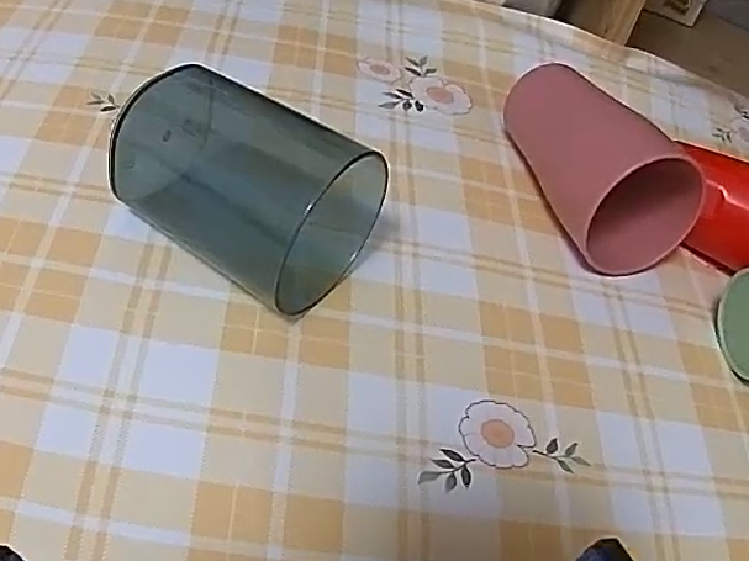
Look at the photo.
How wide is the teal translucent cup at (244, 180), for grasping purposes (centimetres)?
Around 6.6 cm.
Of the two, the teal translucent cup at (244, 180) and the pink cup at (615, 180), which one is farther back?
The pink cup.
